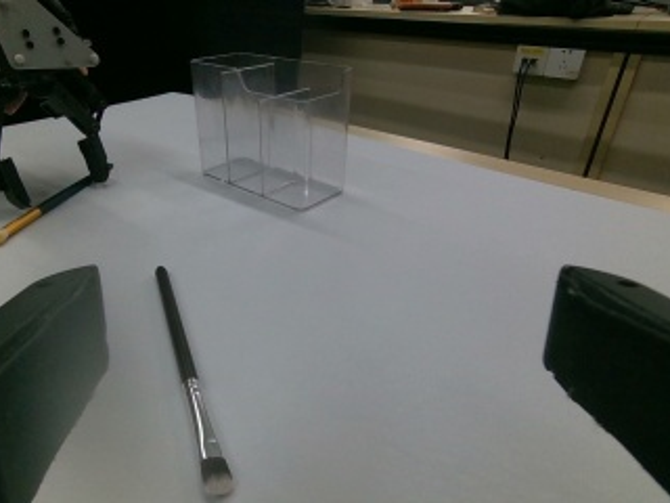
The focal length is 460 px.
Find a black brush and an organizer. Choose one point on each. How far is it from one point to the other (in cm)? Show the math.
Black brush: at (212, 464), depth ≈ 16.5 cm
Organizer: at (271, 99), depth ≈ 32.5 cm
Offset in the image plane ≈ 18.6 cm
Depth offset = 32.5 − 16.5 = 16.0 cm
Straight-line distance = √(offset in the image plane² + depth offset²) = √(18.6² + 16.0²) = 24.5 cm
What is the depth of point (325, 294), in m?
0.263
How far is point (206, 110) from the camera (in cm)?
38.3
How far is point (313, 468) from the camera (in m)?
0.170
